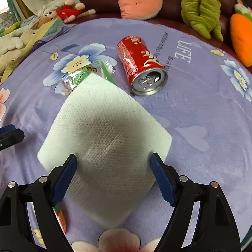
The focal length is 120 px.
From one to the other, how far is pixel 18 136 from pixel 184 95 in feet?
0.823

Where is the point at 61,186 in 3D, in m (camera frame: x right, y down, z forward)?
(-0.045, 0.044, 0.070)

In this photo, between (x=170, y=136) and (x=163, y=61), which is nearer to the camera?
(x=170, y=136)

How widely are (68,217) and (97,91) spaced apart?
0.170m

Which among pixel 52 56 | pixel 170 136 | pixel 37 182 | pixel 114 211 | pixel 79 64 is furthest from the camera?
pixel 52 56

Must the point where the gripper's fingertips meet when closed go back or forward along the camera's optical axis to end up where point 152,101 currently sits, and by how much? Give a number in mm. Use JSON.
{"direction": "forward", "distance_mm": 42}

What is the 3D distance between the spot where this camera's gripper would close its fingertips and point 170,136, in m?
0.070

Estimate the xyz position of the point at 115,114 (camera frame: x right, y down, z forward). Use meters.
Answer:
(-0.011, -0.012, 0.124)

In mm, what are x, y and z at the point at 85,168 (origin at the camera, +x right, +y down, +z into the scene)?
(-41, 44, 113)

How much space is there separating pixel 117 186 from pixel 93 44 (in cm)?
31.1

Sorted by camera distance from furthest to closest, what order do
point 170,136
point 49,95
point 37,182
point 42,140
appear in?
point 49,95
point 42,140
point 170,136
point 37,182

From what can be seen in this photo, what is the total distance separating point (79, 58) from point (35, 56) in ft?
0.808

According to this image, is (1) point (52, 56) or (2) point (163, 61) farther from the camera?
(1) point (52, 56)

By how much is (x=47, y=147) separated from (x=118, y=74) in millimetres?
162

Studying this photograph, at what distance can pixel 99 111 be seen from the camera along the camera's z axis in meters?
0.123

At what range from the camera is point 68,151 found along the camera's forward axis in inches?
4.62

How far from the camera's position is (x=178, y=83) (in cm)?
18.2

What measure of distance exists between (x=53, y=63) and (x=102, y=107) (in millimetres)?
250

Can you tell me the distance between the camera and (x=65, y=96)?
187 mm

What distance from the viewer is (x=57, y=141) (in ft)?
0.393

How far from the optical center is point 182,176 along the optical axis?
76 mm

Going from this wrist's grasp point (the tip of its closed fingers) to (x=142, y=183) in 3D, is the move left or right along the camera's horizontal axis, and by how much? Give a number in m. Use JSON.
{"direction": "right", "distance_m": 0.031}

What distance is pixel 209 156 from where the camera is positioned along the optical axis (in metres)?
0.134

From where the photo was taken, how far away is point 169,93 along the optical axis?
0.175 meters

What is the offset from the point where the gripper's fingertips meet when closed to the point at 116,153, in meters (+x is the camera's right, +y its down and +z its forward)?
(0.003, -0.008, -0.012)

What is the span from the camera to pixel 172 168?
0.296 feet

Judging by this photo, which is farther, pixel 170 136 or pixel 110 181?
pixel 170 136
